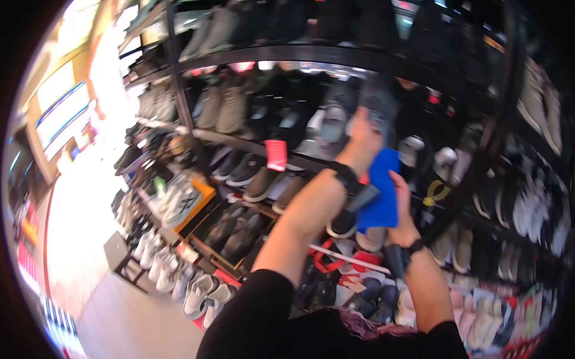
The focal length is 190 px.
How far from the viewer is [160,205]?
2.817 ft

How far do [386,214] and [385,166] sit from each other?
10.2 cm

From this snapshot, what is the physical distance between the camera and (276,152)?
54.5cm

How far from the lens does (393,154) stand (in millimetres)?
372

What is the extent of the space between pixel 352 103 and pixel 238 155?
1.847 feet

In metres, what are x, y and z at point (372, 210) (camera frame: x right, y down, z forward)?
(0.171, 0.061, 0.350)

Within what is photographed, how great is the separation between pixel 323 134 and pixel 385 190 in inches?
9.78

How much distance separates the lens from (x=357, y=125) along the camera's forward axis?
0.382 meters

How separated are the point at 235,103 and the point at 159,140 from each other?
80.7 cm

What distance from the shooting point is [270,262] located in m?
0.252

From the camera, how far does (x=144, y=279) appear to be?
1083mm

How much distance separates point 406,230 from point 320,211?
187mm

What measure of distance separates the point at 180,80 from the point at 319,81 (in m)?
0.564

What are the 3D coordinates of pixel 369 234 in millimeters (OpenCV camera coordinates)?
(280, 188, 581)

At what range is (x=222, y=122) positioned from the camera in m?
0.659

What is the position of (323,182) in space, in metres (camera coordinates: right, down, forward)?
(0.064, 0.006, 0.327)

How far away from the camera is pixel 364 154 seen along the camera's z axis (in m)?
0.355

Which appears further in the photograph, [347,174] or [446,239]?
[446,239]

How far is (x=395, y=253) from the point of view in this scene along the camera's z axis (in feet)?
0.958
